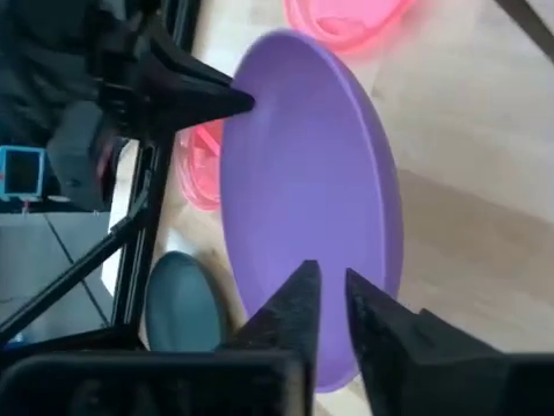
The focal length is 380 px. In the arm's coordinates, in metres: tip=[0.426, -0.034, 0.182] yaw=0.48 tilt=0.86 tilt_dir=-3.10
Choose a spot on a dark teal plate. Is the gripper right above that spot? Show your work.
Dark teal plate: pixel (184, 306)
Going straight down, the gripper lands at: (522, 233)
Offset right in the image ≈ -0.401 m
Offset up in the image ≈ -0.126 m
Image right, in the arm's axes = (cos(yaw), sin(yaw)) = (cos(0.48), sin(0.48)) = (0.887, 0.462)
Image up, in the arm's axes = (-sin(yaw), cos(yaw)) = (-0.462, 0.887)
Move = offset right · image right + offset up · image up = -0.401 · (0.887, 0.462) + (-0.126) · (-0.462, 0.887) = (-0.297, -0.297) m
New position = tip + move = (0.426, -0.034) + (-0.297, -0.297) = (0.129, -0.331) m
Distance to move = √((-0.297)² + (-0.297)²) = 0.420 m
Lined up (within 0.02 m)? 0.420 ≥ 0.02, so no
